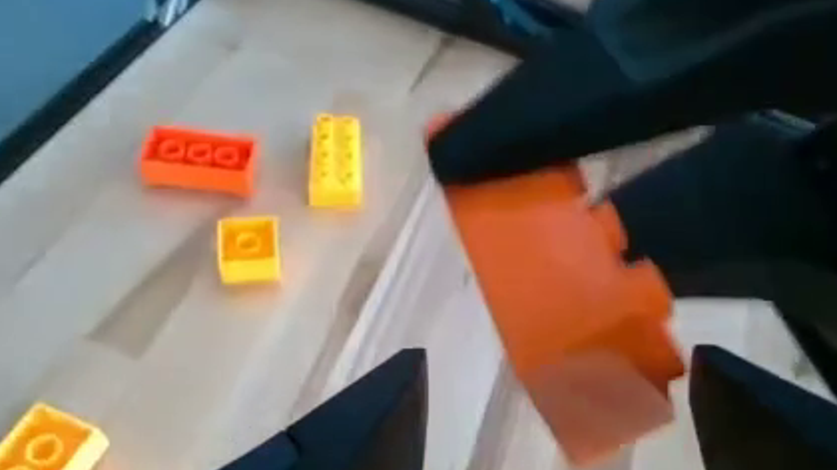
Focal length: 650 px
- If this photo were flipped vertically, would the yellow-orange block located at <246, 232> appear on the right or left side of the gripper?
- Left
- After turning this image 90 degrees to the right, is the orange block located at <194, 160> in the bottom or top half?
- Top
